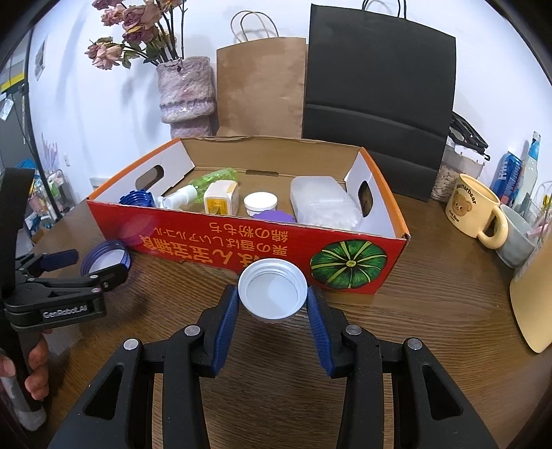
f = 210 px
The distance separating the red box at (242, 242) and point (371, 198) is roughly 14.9 centimetres.
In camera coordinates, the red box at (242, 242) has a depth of 15.7 centimetres.
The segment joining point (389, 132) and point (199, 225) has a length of 31.4 centimetres.
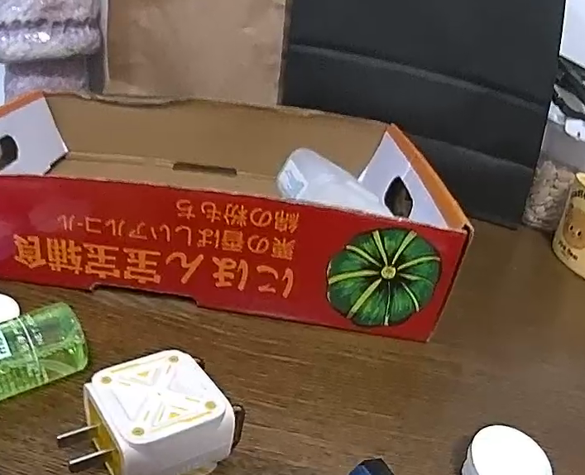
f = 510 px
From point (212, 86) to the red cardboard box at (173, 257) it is 30.2 centimetres.
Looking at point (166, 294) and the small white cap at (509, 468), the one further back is point (166, 294).
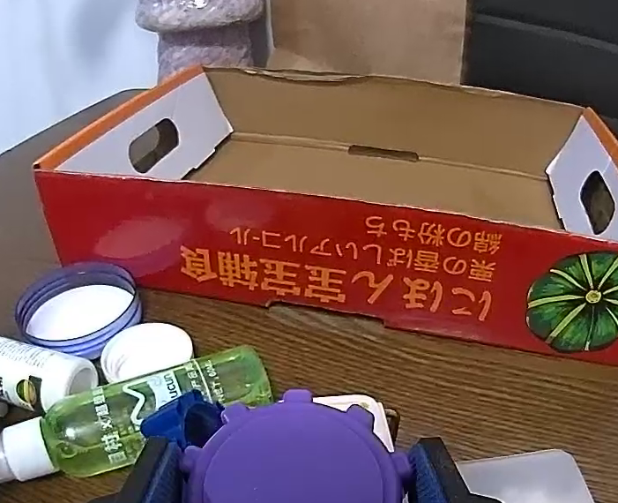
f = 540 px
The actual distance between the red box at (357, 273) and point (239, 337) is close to 6.5 centimetres.
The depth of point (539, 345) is 24.1 centimetres.
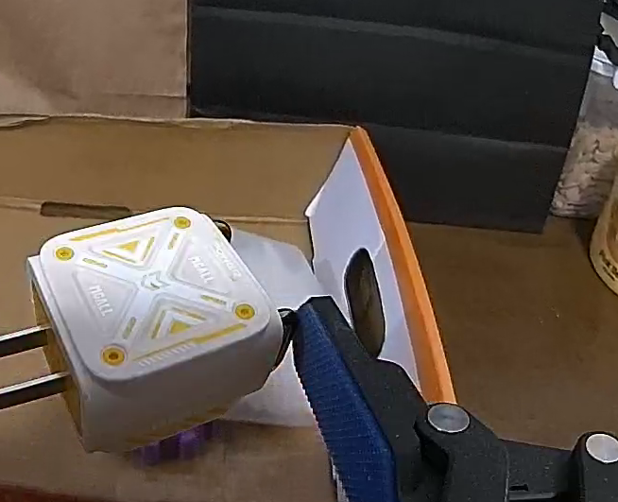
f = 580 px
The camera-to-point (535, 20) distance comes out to 30.7 centimetres.
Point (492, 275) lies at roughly 35.1 centimetres from the camera.
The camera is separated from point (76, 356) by 9.5 centimetres.
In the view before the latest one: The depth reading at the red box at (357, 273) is 24.5 centimetres.
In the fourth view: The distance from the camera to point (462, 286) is 34.0 centimetres.
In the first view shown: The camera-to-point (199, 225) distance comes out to 15.4 centimetres.
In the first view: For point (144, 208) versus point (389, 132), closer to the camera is point (144, 208).
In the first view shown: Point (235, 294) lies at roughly 10.8 centimetres from the camera.
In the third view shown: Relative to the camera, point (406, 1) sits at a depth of 44.8 centimetres.
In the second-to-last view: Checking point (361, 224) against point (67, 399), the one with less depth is point (67, 399).
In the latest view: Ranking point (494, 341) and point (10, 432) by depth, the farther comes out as point (494, 341).
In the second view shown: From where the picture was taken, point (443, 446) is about 20.6 centimetres away.
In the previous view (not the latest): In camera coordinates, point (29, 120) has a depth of 78.6 centimetres.
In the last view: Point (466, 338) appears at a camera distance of 30.8 centimetres.
